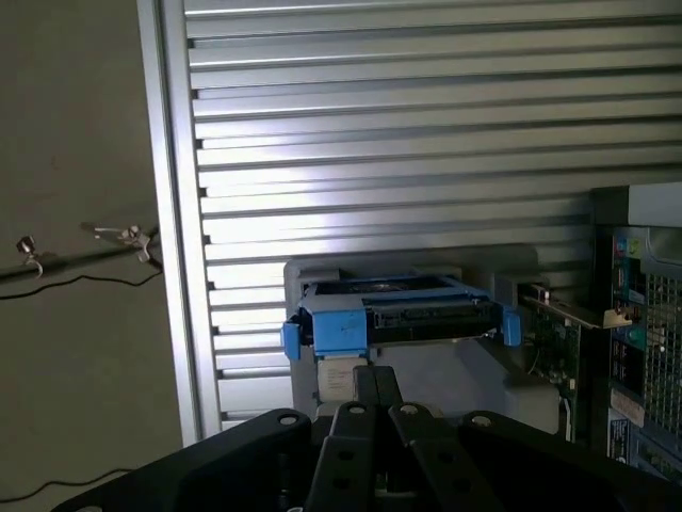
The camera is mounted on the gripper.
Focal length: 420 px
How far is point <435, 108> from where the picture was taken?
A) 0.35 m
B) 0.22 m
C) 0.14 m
A
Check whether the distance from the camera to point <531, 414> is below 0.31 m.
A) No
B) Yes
B
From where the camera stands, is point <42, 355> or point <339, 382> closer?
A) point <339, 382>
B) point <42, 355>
A
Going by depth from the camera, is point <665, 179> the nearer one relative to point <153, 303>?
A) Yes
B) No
A
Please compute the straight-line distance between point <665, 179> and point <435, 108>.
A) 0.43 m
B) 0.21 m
B
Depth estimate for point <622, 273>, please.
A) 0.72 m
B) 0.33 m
B
